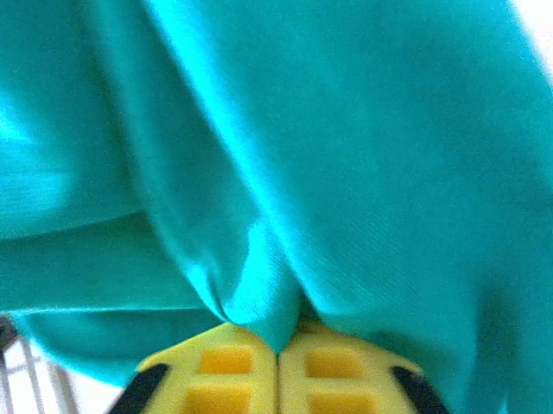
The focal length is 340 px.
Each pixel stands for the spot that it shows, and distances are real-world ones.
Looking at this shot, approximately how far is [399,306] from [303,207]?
2.8 cm

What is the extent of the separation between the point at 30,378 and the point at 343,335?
340 millimetres

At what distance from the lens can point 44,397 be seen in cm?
28.2

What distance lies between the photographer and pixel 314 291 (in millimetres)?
67

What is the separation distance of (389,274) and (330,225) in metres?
0.02

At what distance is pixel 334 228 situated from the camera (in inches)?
2.53

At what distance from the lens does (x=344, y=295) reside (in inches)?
2.60

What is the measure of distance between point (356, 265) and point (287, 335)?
22 millimetres

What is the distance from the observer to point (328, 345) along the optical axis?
2.80 inches

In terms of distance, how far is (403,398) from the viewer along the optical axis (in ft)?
0.18

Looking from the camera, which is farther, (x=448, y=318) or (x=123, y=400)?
(x=448, y=318)

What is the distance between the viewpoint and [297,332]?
0.08m

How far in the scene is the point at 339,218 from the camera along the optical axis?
0.06 m

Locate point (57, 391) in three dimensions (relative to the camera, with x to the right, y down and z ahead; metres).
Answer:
(-0.181, 0.154, 0.280)

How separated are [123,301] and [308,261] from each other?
0.06 metres

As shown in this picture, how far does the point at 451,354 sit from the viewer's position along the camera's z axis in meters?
0.08

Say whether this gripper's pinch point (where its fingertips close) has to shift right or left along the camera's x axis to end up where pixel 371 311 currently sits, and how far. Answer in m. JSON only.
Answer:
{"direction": "right", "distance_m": 0.018}

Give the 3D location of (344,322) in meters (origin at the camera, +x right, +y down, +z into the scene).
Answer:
(0.014, 0.023, 0.069)

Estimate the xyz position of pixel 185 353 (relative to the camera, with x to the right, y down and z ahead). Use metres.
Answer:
(-0.018, 0.029, 0.067)

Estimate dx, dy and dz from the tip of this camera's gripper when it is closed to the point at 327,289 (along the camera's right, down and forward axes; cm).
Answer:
(0.9, -1.8, -2.8)

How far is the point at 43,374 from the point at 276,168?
341mm

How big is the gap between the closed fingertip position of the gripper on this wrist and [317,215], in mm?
45
